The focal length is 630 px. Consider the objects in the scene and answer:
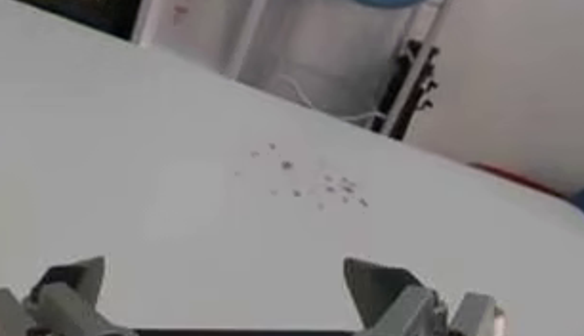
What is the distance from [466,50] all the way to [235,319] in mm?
1803

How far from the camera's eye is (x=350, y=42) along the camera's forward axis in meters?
1.99

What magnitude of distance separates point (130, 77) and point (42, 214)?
0.796 ft

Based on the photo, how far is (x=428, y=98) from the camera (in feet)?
6.84

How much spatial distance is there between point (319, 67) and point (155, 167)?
1612 millimetres

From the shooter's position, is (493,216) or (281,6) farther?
(281,6)

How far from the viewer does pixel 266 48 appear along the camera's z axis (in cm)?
195.6

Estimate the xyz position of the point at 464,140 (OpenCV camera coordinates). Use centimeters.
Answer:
(55.5, -9.6, 215.6)

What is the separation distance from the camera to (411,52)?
186.8cm

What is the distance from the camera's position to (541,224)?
0.65m

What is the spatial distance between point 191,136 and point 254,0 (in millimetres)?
1104

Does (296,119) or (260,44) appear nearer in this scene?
(296,119)

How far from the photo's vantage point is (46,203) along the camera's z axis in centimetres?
37.0

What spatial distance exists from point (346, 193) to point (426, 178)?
0.13 metres

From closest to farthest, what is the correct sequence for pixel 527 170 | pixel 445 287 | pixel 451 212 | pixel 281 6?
pixel 445 287 → pixel 451 212 → pixel 281 6 → pixel 527 170

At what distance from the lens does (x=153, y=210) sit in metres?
0.41

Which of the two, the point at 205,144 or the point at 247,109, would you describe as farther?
the point at 247,109

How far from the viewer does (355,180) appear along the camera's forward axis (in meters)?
0.57

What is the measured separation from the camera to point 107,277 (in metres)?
0.34

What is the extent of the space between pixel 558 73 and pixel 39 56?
1844 millimetres

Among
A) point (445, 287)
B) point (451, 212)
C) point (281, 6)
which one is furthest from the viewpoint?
point (281, 6)

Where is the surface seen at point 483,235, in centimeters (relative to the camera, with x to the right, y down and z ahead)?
(16.2, 5.7, 57.5)

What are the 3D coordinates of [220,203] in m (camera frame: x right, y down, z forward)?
(-0.052, 0.025, 0.450)
